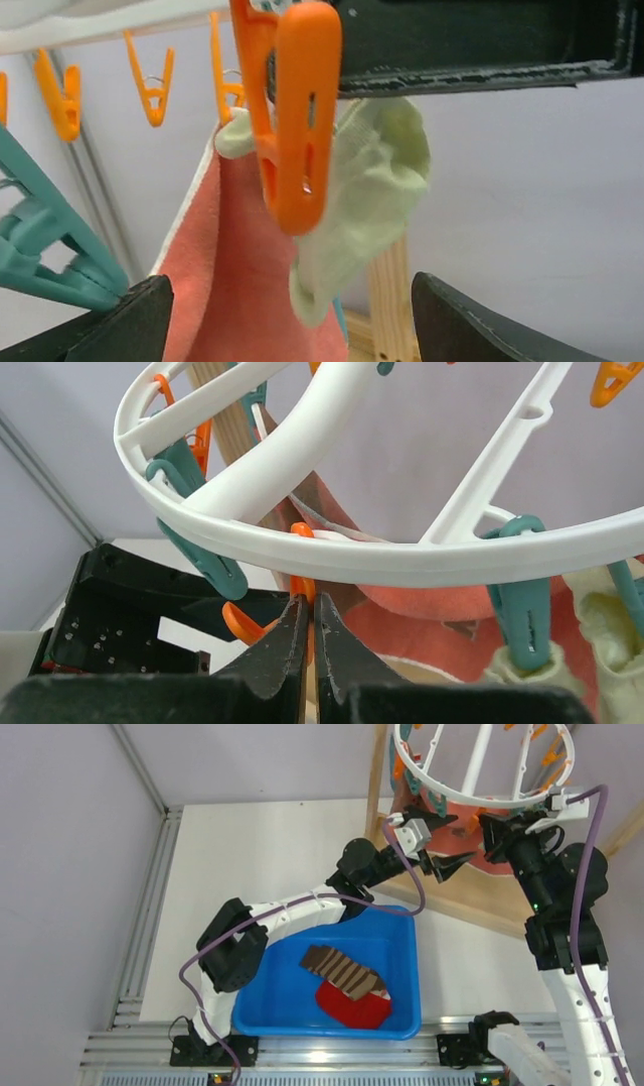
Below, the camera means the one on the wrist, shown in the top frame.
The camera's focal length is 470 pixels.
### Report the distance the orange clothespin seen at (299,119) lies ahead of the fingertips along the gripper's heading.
0.009 m

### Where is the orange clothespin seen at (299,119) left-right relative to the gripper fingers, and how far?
right: 0.002 m

